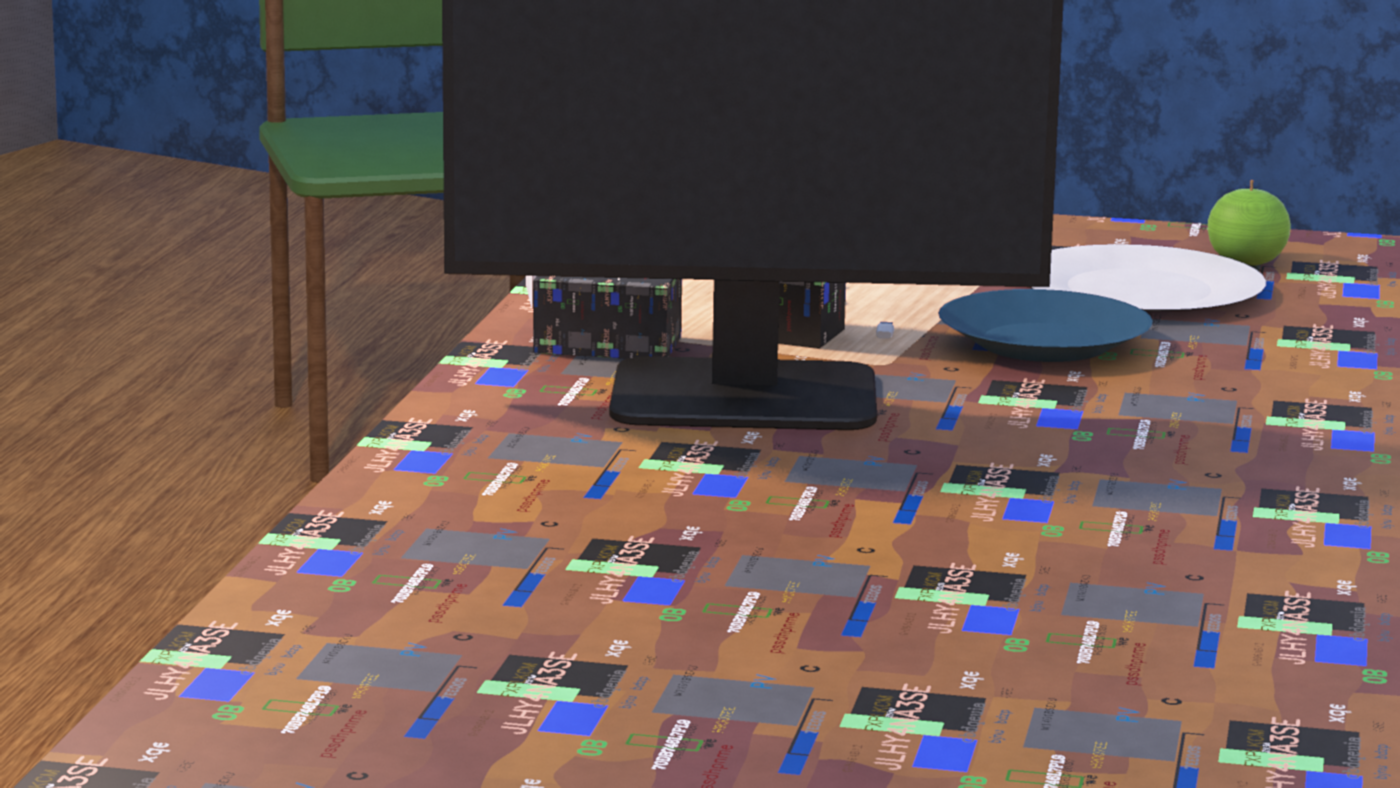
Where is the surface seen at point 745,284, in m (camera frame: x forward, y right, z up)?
(2.730, 0.038, 0.091)

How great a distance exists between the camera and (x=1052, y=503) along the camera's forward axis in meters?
2.504

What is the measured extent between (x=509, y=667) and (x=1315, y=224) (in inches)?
144.59

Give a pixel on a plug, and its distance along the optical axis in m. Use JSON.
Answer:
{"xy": [885, 330], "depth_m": 2.927}

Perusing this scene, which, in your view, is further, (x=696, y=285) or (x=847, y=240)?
(x=696, y=285)

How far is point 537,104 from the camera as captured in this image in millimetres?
2681

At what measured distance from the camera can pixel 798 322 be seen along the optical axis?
2.894 m

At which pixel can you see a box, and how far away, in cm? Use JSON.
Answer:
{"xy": [606, 316], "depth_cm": 284.8}

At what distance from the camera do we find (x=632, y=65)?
8.755 ft

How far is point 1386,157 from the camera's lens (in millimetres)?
5522

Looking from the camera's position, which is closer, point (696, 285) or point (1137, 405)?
point (1137, 405)

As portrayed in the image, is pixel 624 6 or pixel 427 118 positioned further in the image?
pixel 427 118

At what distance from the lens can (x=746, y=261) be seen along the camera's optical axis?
271.4cm

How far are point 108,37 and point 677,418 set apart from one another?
4.429 metres

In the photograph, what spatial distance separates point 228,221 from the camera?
634.1 cm

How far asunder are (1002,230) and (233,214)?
387.8 cm

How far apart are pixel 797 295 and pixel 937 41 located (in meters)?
0.323

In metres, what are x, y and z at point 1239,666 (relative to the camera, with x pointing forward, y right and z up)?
(2.189, 0.359, -0.181)

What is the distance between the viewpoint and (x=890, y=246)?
8.878 feet
